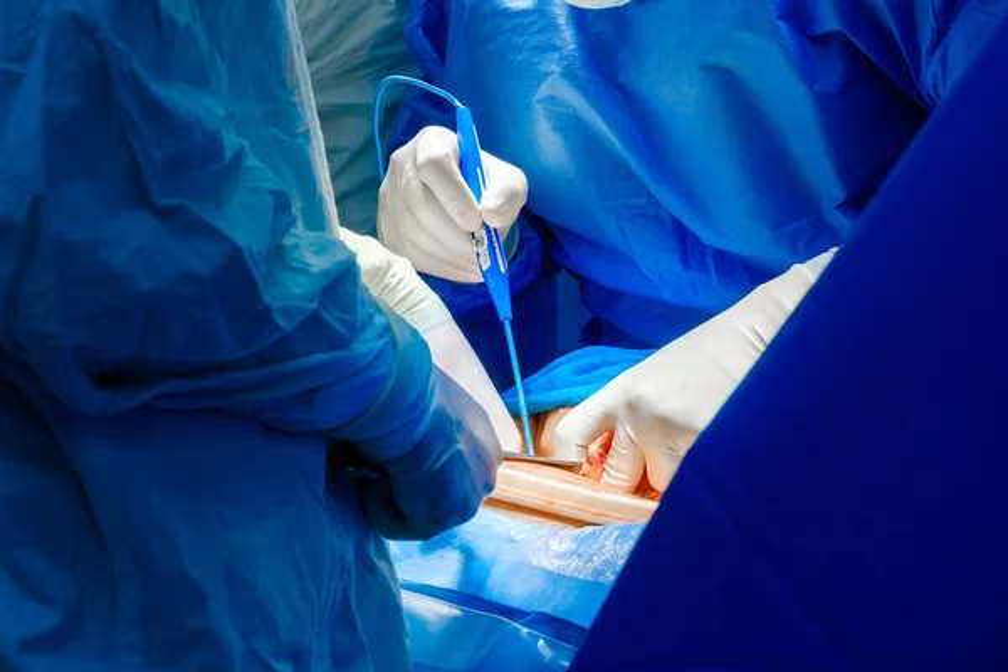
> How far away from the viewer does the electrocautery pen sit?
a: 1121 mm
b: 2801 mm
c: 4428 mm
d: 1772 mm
a
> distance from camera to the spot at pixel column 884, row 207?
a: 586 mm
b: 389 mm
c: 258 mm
a
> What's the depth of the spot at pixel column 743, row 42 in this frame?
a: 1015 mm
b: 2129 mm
a
